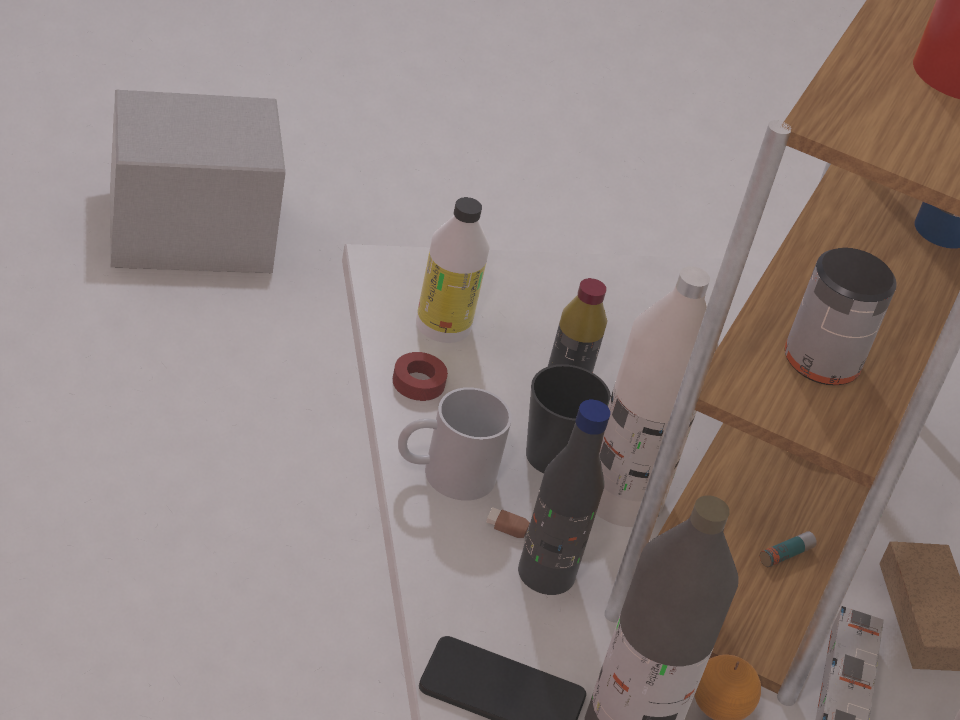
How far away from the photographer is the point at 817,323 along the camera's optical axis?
1.658m

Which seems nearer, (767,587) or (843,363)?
(843,363)

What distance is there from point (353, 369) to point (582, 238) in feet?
2.039

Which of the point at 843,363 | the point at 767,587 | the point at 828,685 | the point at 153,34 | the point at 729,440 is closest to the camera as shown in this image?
the point at 843,363

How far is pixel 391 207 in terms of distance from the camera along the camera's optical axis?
3.515 meters

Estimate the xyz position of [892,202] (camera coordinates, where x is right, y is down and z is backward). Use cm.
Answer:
(43.5, -16.6, -193.9)

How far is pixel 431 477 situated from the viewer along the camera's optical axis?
1.941m

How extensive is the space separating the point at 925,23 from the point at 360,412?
161.7cm

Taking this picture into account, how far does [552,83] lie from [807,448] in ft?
7.896

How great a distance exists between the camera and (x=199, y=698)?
2594 mm

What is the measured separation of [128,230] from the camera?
3.190m

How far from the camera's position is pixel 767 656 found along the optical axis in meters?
1.832

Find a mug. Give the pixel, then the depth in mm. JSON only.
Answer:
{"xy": [459, 453], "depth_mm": 1894}

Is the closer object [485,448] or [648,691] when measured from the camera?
[648,691]

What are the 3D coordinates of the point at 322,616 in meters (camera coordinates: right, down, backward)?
(-0.235, 0.382, -2.743)

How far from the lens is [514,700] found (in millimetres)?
1743

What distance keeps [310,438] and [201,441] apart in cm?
17.8

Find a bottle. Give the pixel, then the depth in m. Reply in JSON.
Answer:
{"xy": [453, 275], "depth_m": 2.054}

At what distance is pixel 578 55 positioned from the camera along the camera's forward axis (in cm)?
403.8
